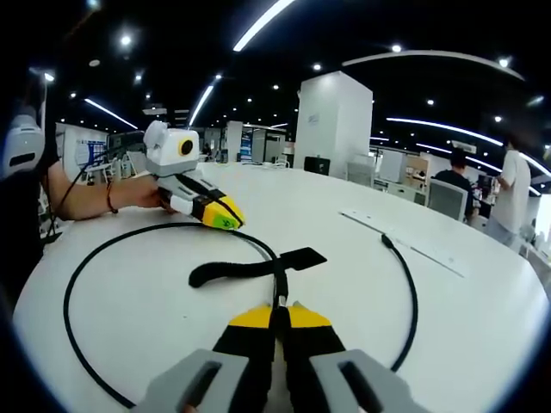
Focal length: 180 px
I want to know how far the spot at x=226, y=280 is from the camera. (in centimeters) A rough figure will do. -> 15 cm.
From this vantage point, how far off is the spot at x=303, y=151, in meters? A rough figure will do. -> 3.08 m.
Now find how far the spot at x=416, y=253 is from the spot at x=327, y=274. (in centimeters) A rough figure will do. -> 17 cm.
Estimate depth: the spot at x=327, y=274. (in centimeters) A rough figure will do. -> 17 cm.
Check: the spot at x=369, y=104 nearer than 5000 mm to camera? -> Yes.
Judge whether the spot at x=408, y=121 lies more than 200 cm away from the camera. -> Yes.
